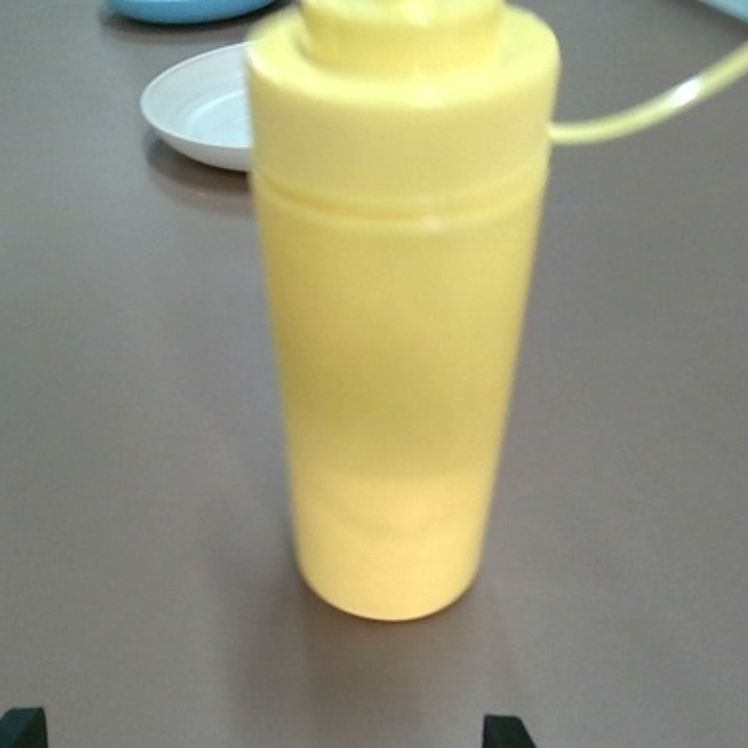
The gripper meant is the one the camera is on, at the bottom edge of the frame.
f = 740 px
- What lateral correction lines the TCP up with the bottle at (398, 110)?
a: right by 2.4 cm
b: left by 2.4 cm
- a
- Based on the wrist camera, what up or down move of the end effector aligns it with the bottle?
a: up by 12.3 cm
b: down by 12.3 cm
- a
